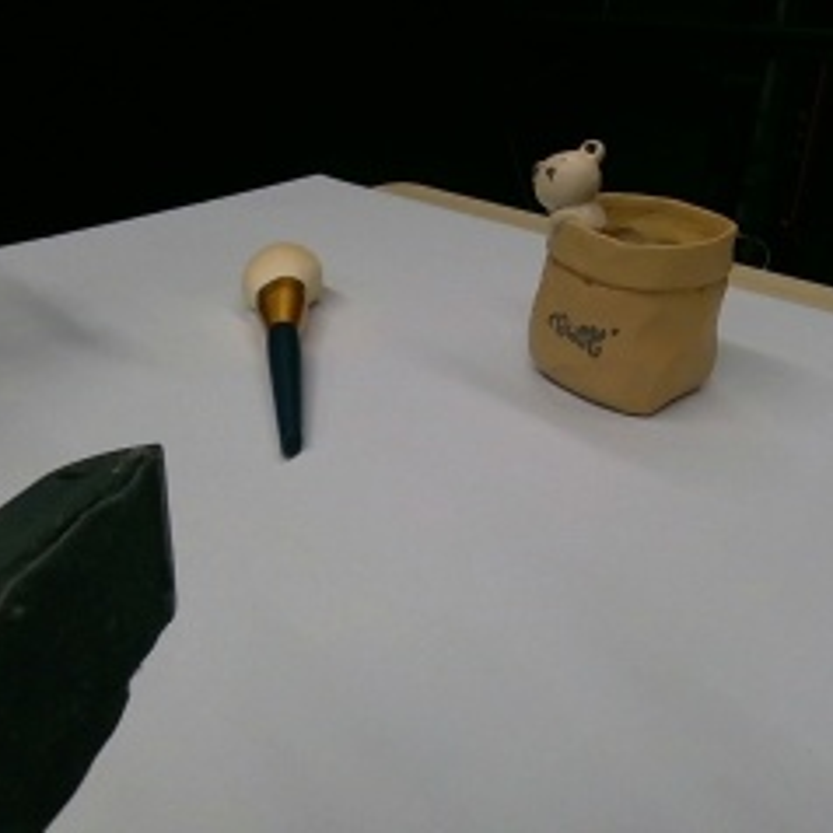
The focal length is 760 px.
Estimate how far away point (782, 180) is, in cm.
172.5
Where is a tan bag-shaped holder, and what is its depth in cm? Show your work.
Position in the image: (624, 316)
Opposite edges: (540, 284), (715, 319)
Span in the image = sqrt((715 - 540)^2 + (319 - 284)^2) = 178 px
Physical span ≈ 7.6 cm
Depth = focal length * physical span / span in the image = 760 * 7.6 / 178 = 32.4 cm
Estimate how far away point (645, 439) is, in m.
0.314
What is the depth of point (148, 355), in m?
0.395
